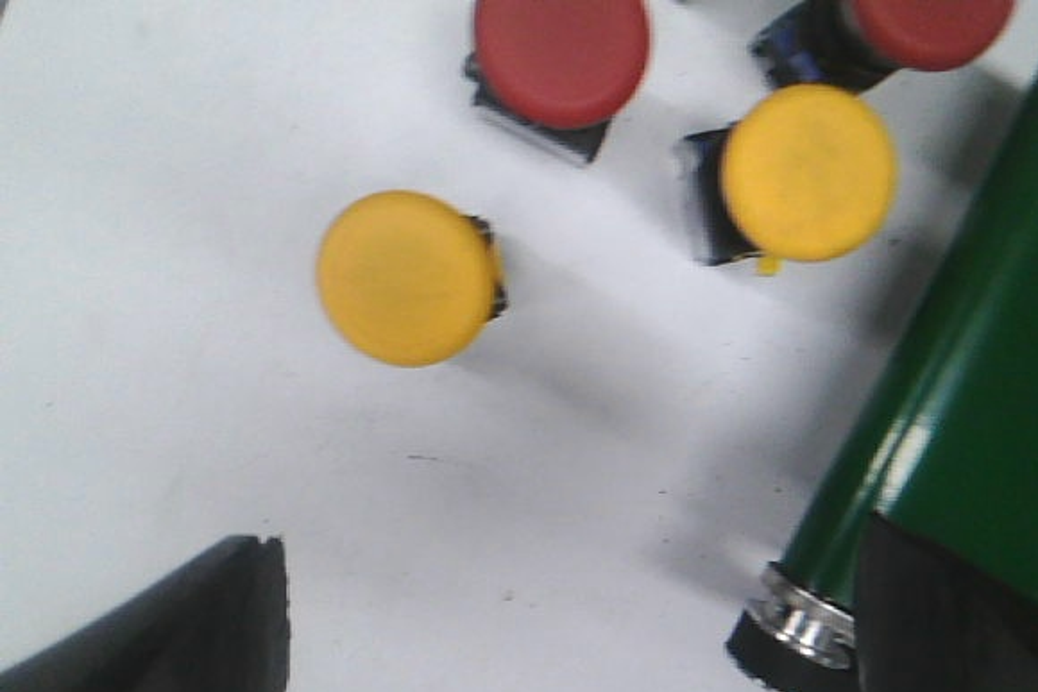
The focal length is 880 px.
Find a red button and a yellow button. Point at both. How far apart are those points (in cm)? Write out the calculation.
Red button: at (562, 63), depth ≈ 18.6 cm
Yellow button: at (407, 269), depth ≈ 18.8 cm
Gap in the image plane ≈ 5.4 cm
Depth gap = 18.8 - 18.6 = 0.2 cm
Total distance = √(gap in the image plane² + depth gap²) = √(5.4² + 0.2²) = 5.4 cm
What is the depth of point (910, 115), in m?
0.265
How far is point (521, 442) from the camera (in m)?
0.271
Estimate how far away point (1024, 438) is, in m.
0.209
